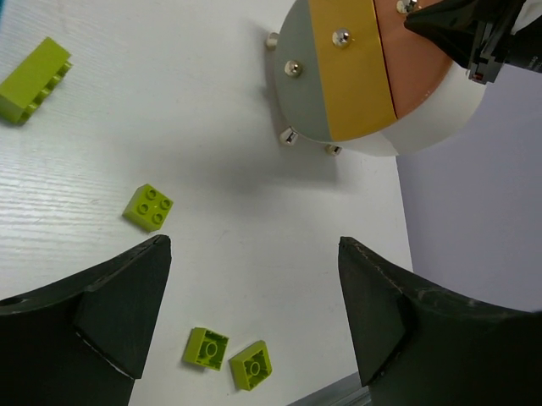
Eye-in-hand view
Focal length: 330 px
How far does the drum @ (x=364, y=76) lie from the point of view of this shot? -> 37.4 centimetres
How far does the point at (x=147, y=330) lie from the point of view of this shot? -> 12.3 centimetres
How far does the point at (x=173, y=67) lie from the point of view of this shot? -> 37.3 centimetres
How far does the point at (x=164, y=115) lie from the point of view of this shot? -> 35.2 centimetres
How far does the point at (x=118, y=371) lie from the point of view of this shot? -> 9.9 centimetres
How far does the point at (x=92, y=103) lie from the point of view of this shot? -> 29.9 centimetres
